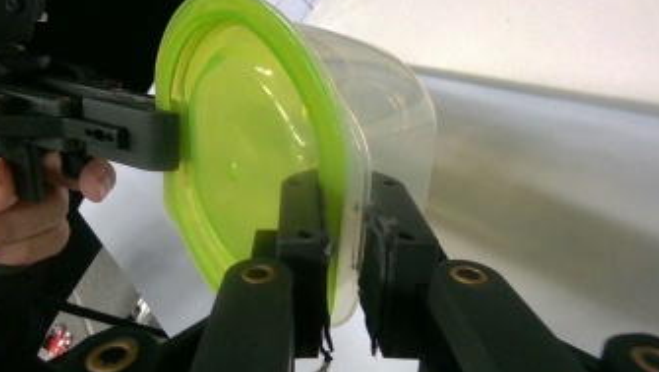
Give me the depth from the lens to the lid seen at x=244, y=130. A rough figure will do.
It's roughly 0.13 m from the lens.
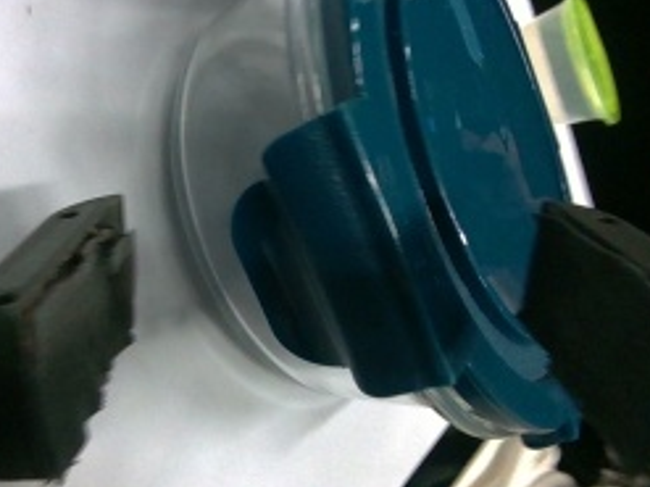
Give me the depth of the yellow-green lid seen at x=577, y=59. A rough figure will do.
It's roughly 0.40 m from the lens.
